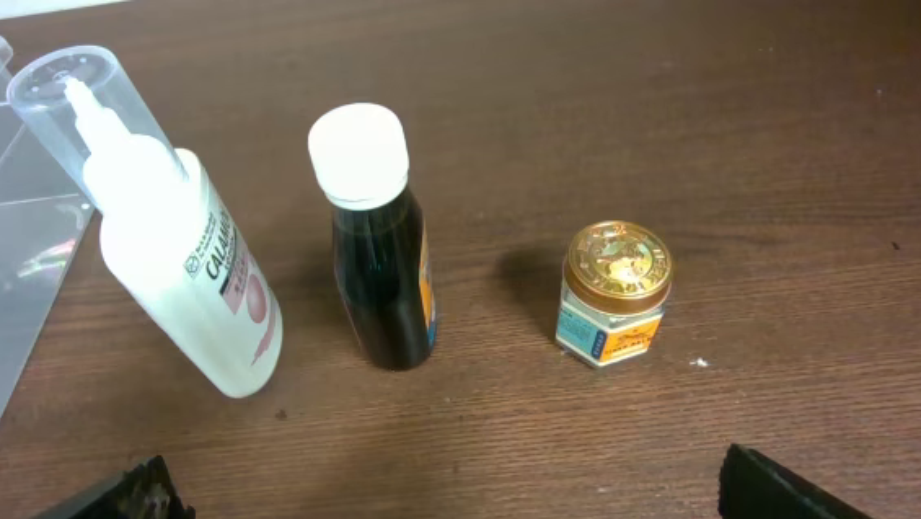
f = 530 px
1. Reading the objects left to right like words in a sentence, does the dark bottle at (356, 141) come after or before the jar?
before
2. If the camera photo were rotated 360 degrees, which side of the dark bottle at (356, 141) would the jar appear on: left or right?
right
